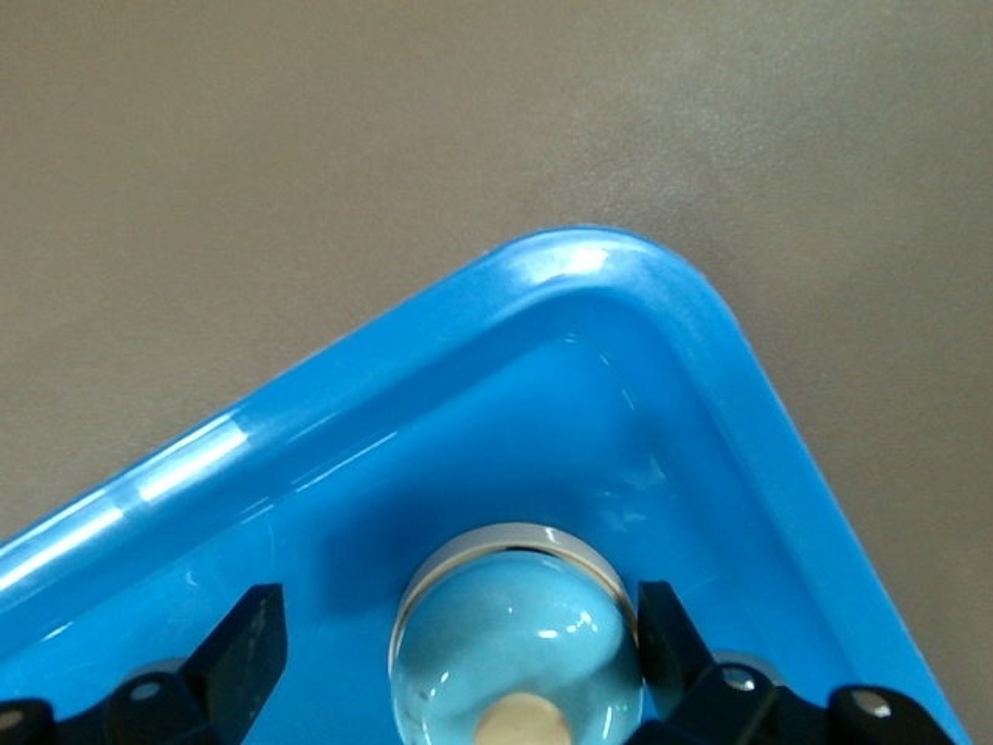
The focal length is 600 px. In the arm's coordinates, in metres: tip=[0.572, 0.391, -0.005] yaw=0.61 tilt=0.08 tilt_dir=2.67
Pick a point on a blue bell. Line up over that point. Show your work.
Blue bell: pixel (520, 644)
Going straight down, the gripper lands at: (460, 593)
Offset right in the picture ≈ 0.016 m
Offset up in the picture ≈ 0.006 m (measured in the arm's xy plane; from this camera angle, the point appears below the landing spot)
Picture right, in the arm's axes = (cos(yaw), sin(yaw)) = (cos(0.61), sin(0.61)) = (0.820, 0.573)
Picture up, in the arm's axes = (-sin(yaw), cos(yaw)) = (-0.573, 0.820)
Move = offset right × picture right + offset up × picture up = 0.016 × (0.820, 0.573) + 0.006 × (-0.573, 0.820) = (0.010, 0.014) m
Goal = tip + move = (0.572, 0.391) + (0.010, 0.014) = (0.582, 0.405) m
Length of the move = √(0.010² + 0.014²) = 0.017 m
Lined up before moving (within 0.02 m)? 0.017 < 0.02, so yes
